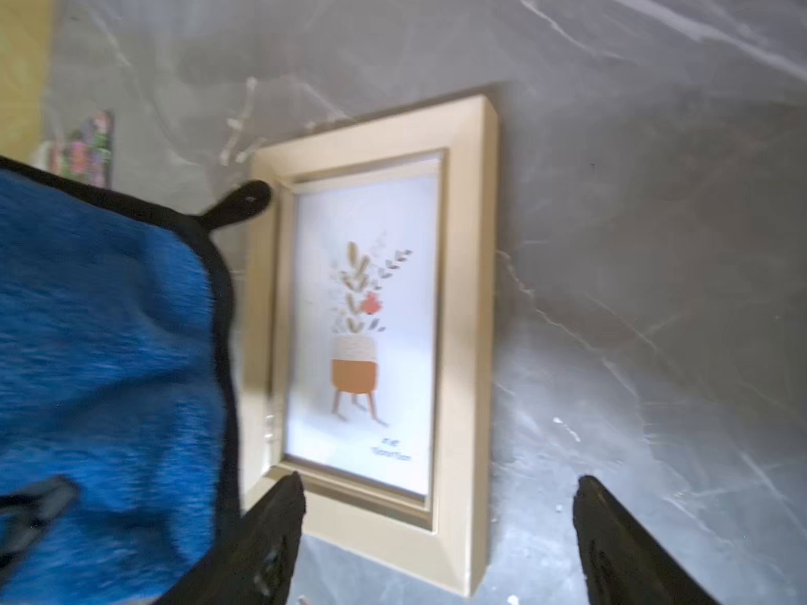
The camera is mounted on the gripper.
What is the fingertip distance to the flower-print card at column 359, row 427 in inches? 4.1
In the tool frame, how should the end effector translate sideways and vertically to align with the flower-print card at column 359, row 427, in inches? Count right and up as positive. -1.4, -2.3
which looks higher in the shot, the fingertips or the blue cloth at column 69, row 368 the blue cloth at column 69, row 368
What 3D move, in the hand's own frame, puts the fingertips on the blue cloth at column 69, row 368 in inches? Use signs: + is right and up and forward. -4.7, 0.6, 1.2
